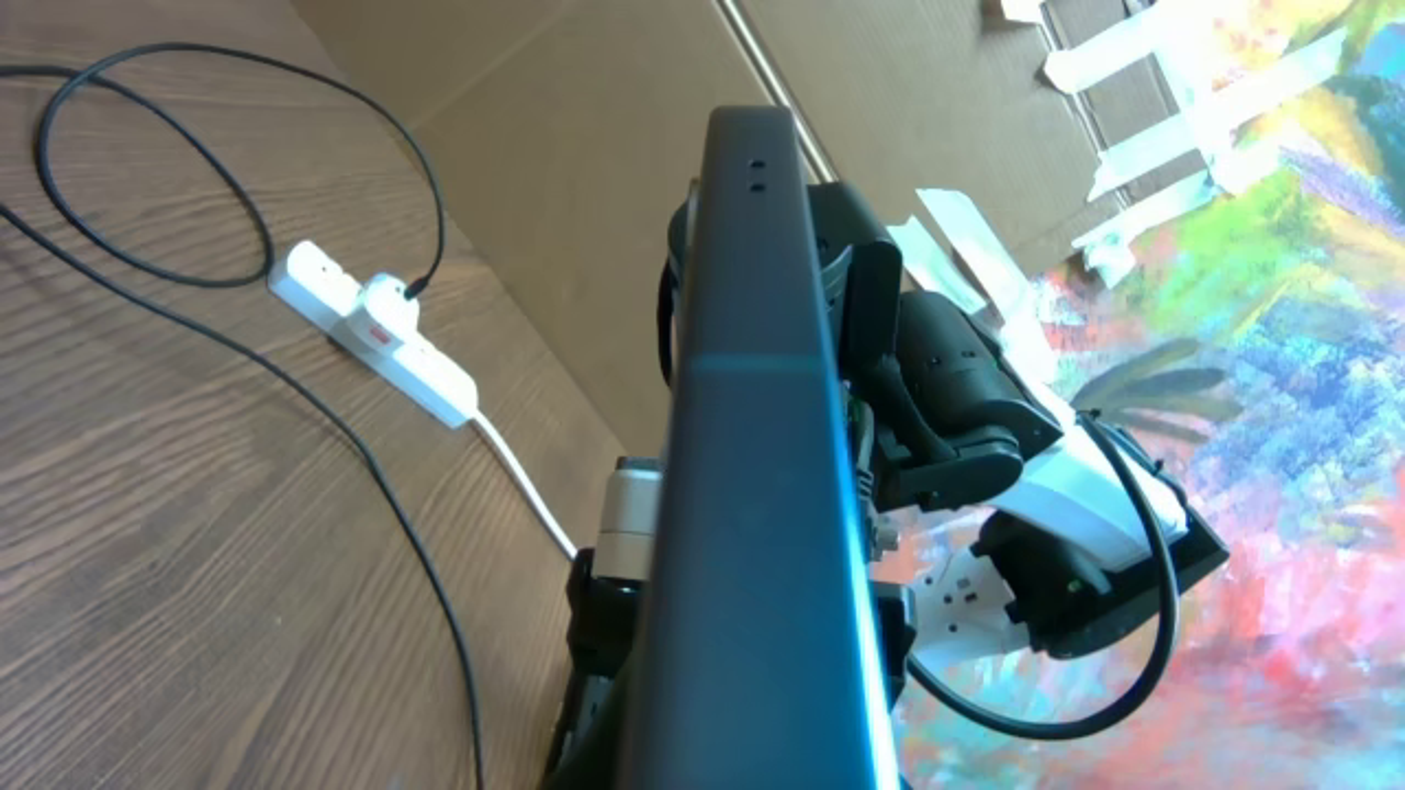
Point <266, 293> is 0cm above the table.
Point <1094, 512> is 42cm above the table.
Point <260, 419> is 0cm above the table.
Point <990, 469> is 38cm above the table.
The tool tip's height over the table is 32cm.
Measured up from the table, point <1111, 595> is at 41cm.
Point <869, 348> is 36cm above the table.
